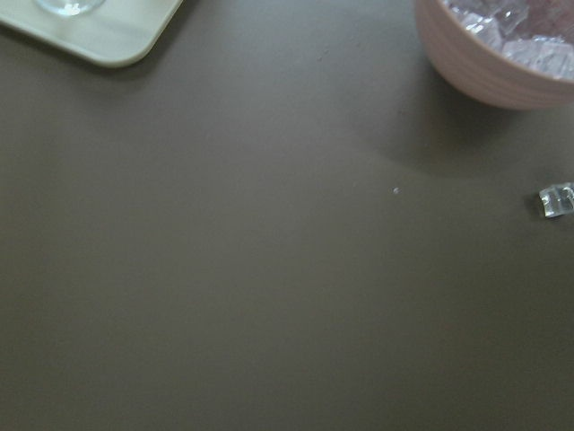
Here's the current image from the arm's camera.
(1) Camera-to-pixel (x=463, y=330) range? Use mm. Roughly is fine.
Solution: About 299 millimeters.
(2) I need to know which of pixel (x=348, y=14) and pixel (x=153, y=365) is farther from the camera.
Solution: Probably pixel (x=348, y=14).
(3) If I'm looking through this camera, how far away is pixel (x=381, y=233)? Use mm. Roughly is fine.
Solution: Maybe 326 millimeters.
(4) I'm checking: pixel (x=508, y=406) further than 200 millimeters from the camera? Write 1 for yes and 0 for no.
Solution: 1
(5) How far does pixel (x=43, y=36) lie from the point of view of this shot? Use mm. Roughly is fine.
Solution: Close to 367 millimeters.
